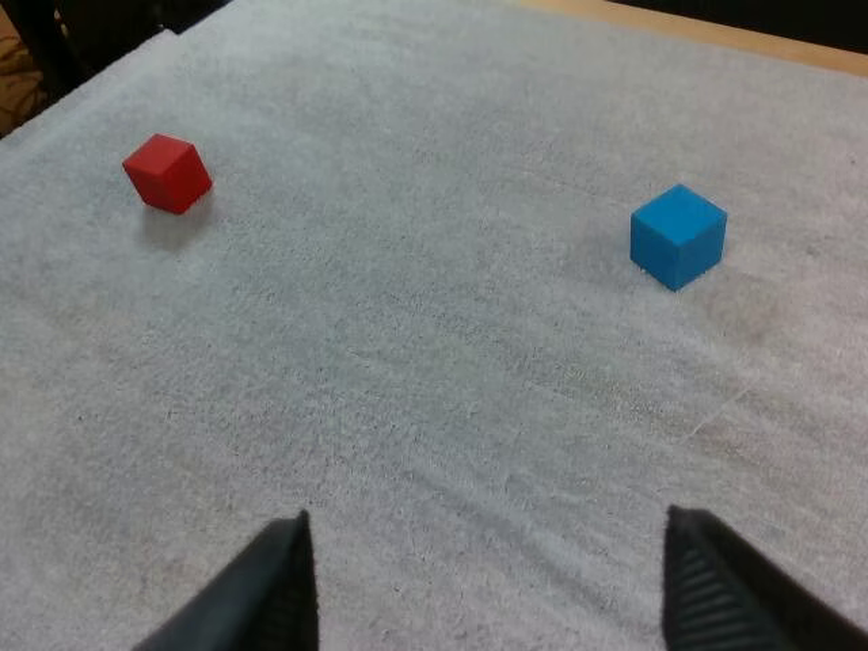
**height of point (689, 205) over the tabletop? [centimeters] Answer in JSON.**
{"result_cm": 3.8}

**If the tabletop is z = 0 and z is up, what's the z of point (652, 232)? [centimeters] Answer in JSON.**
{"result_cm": 3.5}

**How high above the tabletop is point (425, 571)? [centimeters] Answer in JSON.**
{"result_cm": 0.0}

